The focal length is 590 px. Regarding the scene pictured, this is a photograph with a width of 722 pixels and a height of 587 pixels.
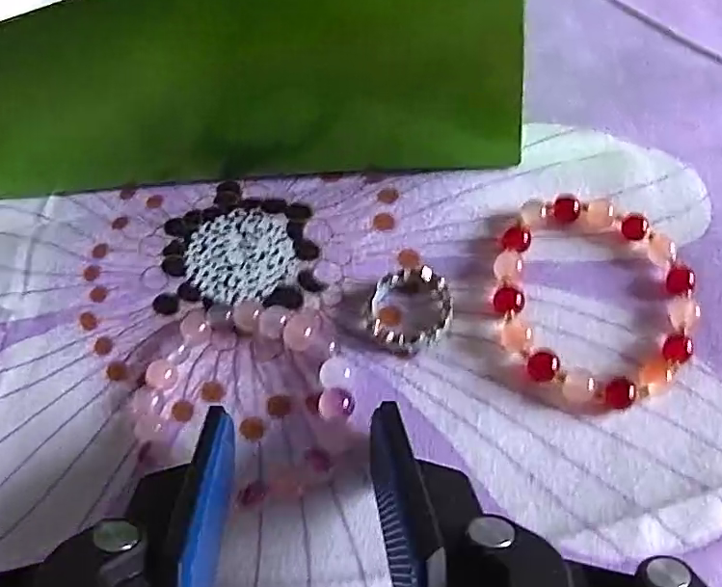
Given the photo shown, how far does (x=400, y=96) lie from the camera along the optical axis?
0.15 metres

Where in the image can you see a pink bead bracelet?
(252, 383)

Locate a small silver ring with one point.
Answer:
[408,310]

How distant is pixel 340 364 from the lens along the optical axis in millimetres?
138

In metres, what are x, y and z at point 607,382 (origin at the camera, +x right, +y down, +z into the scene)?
(0.058, 0.021, 0.129)

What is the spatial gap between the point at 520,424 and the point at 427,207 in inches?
2.62

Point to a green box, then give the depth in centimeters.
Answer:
(218, 89), 15.0 centimeters

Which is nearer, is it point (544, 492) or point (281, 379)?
point (544, 492)

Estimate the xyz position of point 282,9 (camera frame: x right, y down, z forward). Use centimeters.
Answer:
(-1.7, -6.7, 12.7)

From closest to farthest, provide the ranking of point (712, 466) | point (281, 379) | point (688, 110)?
point (712, 466), point (281, 379), point (688, 110)

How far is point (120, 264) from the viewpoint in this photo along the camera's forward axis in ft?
0.56

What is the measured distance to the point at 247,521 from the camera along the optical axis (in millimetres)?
124

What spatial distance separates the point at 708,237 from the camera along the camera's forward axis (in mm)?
145

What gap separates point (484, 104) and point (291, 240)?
65 mm

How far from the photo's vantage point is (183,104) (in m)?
0.15

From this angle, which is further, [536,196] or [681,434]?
[536,196]

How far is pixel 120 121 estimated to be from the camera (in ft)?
0.53

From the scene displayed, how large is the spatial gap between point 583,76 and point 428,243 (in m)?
0.09

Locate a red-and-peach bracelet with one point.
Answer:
(594,306)

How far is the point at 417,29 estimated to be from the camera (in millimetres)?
130

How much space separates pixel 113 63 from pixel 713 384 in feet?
0.57
